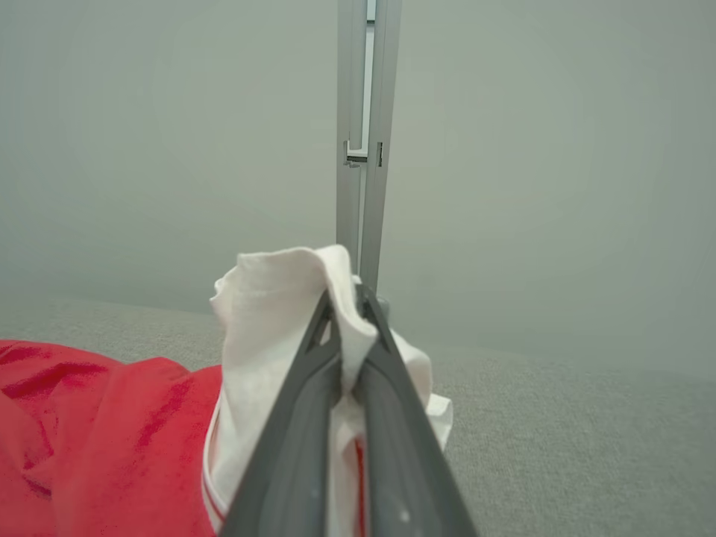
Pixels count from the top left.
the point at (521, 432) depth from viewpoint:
27.1 cm
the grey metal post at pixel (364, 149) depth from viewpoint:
54.7 cm
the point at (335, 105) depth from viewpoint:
51.9 cm
